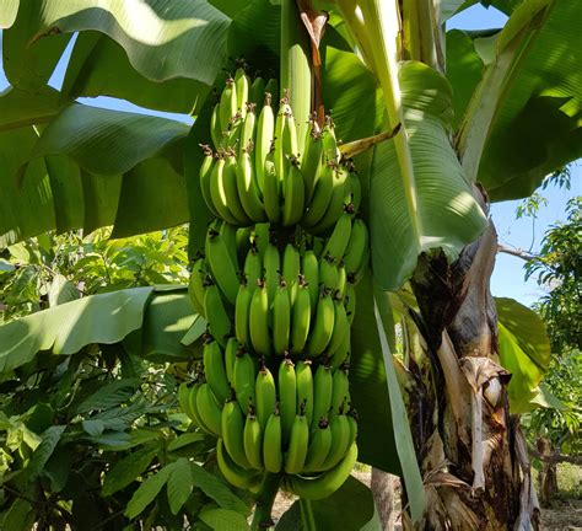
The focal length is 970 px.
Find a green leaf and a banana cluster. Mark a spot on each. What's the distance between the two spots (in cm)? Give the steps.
Green leaf: pixel (431, 184), depth ≈ 174.7 cm
Banana cluster: pixel (275, 295), depth ≈ 170.7 cm
Gap across the image ≈ 34.3 cm
Depth gap = 174.7 - 170.7 = 4.0 cm
Straight-line distance = sqrt(gap across the image^2 + depth gap^2) = sqrt(34.3^2 + 4.0^2) = 34.5 cm
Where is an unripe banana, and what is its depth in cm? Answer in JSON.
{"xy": [264, 140], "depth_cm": 182.2}
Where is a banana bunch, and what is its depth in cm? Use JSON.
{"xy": [273, 162], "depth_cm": 179.3}
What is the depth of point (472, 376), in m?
1.910
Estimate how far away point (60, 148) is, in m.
2.249
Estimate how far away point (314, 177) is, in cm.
177.9
